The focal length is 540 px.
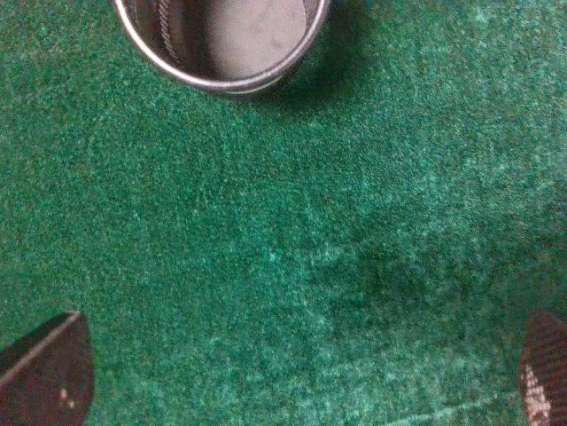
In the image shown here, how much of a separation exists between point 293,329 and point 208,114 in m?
0.141

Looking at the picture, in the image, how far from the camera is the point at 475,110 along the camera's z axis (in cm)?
32.4

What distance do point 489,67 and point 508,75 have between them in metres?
0.013

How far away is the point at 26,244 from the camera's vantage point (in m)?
0.323

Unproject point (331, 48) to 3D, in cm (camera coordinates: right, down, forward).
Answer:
(2.5, -9.8, 31.6)

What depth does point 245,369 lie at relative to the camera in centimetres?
33.8

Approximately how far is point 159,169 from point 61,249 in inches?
3.01

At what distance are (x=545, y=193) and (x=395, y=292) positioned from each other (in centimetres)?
10.9

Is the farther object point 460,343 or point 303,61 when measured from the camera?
point 460,343

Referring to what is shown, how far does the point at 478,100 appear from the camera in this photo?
32.3 centimetres

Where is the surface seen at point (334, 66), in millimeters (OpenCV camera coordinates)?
(27, -88, 318)

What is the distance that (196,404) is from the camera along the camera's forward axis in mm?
340

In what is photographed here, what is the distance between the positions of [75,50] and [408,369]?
0.278 meters

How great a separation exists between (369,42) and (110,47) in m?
0.150

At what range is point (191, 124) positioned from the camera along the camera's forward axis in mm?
319

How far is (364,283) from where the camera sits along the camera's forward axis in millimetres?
334

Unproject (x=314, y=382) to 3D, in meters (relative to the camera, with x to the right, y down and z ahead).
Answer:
(0.017, 0.105, 0.341)

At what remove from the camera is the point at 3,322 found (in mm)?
328

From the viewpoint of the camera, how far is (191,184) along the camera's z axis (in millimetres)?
323
